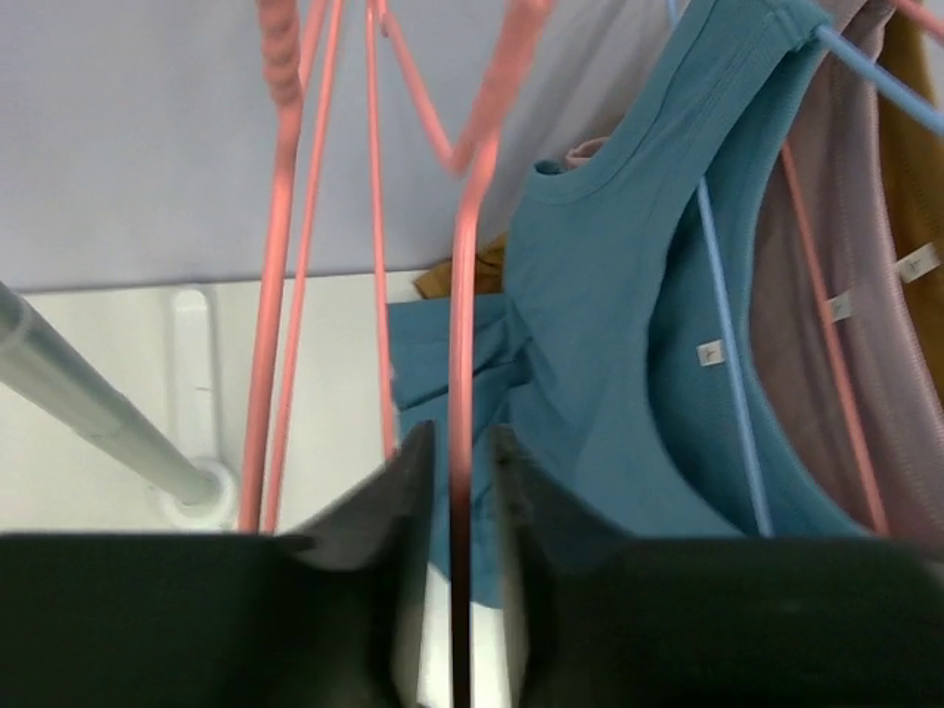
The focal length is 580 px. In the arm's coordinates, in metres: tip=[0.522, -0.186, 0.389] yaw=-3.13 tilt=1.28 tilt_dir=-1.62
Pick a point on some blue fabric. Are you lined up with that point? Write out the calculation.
Blue fabric: pixel (605, 313)
Where the gripper would land if lowered straight down: (377, 552)
Offset right in the picture ≈ 0.117 m
Offset up in the picture ≈ 0.127 m
Picture right, in the arm's axes = (cos(yaw), sin(yaw)) = (cos(-3.13), sin(-3.13)) = (-1.000, -0.012)
Picture up, in the arm's axes = (-sin(yaw), cos(yaw)) = (0.012, -1.000)
Move = offset right × picture right + offset up × picture up = 0.117 × (-1.000, -0.012) + 0.127 × (0.012, -1.000) = (-0.115, -0.128) m
Target = tip + move = (0.522, -0.186) + (-0.115, -0.128) = (0.407, -0.314) m
Length of the move = √((-0.115)² + (-0.128)²) = 0.172 m
Lined up (within 0.02 m)? 0.172 ≥ 0.02, so no
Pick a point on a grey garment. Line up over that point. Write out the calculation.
Grey garment: pixel (834, 136)
Where the gripper would land if lowered straight down: (377, 552)
Offset right in the picture ≈ 0.170 m
Offset up in the picture ≈ 0.154 m
Picture right, in the arm's axes = (cos(yaw), sin(yaw)) = (cos(-3.13), sin(-3.13)) = (-1.000, -0.012)
Picture up, in the arm's axes = (-sin(yaw), cos(yaw)) = (0.012, -1.000)
Move = offset right × picture right + offset up × picture up = 0.170 × (-1.000, -0.012) + 0.154 × (0.012, -1.000) = (-0.168, -0.156) m
Target = tip + move = (0.522, -0.186) + (-0.168, -0.156) = (0.354, -0.342) m
Length of the move = √((-0.168)² + (-0.156)²) = 0.229 m
Already lined up (within 0.02 m)? 0.229 ≥ 0.02, so no
